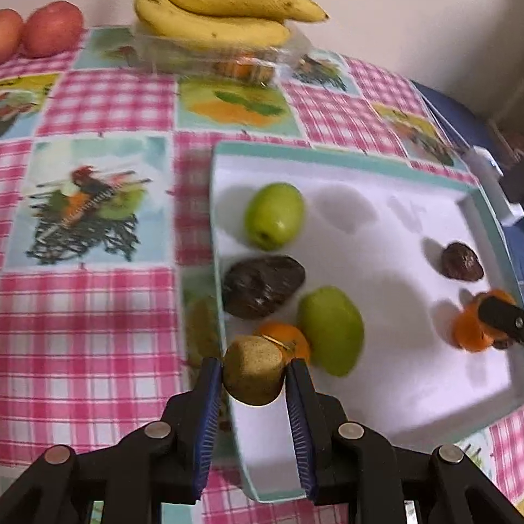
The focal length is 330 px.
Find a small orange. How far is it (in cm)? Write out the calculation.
Pixel: (287, 336)
Endpoints: (265, 322), (309, 359)
Size in the image = sqrt((309 - 265)^2 + (359 - 322)^2) = 57 px
Physical size ≈ 3.1 cm
Depth = focal length * physical size / size in the image = 330 * 3.1 / 57 = 17.9 cm
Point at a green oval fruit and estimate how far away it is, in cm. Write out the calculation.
Pixel: (329, 319)
Endpoints: (316, 289), (350, 370)
Size in the image = sqrt((350 - 316)^2 + (370 - 289)^2) = 88 px
Physical size ≈ 5.1 cm
Depth = focal length * physical size / size in the image = 330 * 5.1 / 88 = 19.1 cm
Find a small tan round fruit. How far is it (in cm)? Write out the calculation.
Pixel: (254, 363)
Endpoints: (248, 404), (257, 336)
Size in the image = sqrt((257 - 248)^2 + (404 - 336)^2) = 69 px
Physical size ≈ 2.4 cm
Depth = focal length * physical size / size in the image = 330 * 2.4 / 69 = 11.5 cm
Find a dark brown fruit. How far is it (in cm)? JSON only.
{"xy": [459, 263], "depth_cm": 24.5}
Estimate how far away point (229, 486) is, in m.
0.163
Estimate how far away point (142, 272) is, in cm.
20.4
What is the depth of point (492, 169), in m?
0.351
